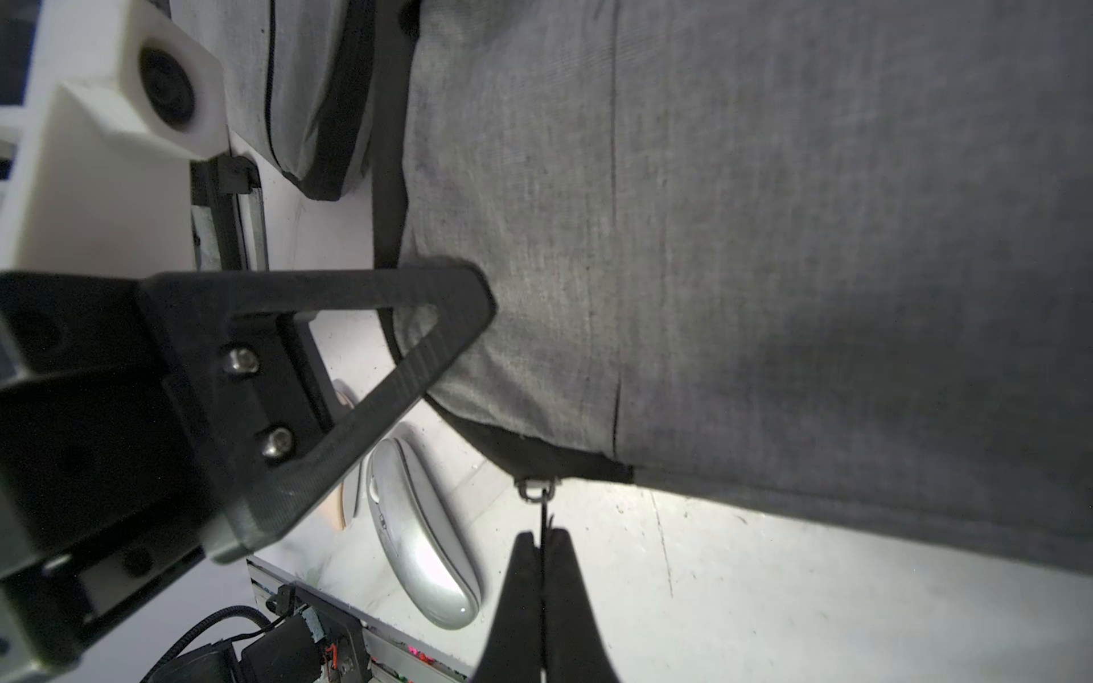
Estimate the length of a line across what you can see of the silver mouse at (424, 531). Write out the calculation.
True size ≈ 4.6 cm
Edge pixels: (384, 552), (451, 518)
Apparent size = √((451 − 384)² + (552 − 518)²) = 75 px
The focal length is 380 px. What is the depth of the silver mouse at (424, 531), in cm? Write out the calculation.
Distance = focal length × true size / apparent size = 380 × 4.6 / 75 = 23.3 cm
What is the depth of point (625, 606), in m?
0.160
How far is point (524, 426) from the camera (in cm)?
12.7
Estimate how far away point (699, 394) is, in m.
0.095
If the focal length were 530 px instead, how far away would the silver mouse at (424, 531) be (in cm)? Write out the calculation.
Distance = focal length × true size / apparent size = 530 × 4.6 / 75 = 32.5 cm
